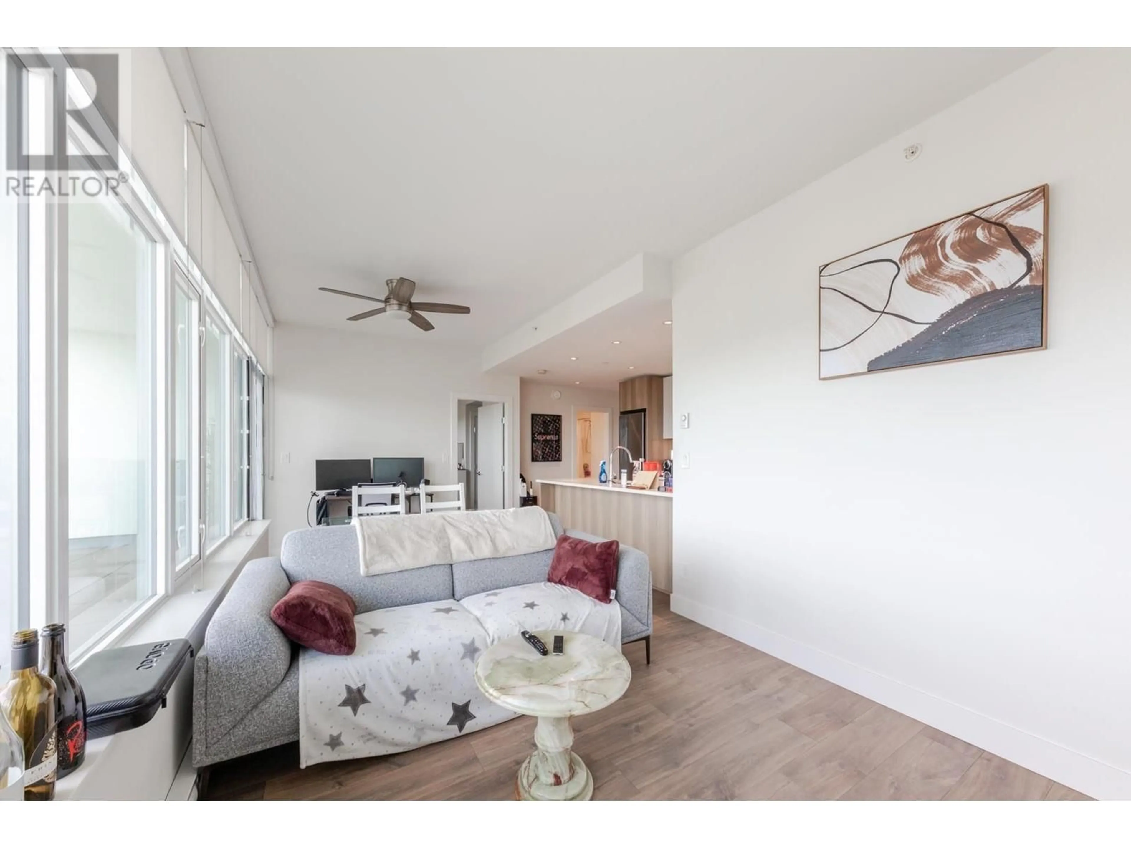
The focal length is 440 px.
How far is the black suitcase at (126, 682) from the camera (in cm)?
106.6
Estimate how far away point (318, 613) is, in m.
1.71
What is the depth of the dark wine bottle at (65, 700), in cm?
86.6
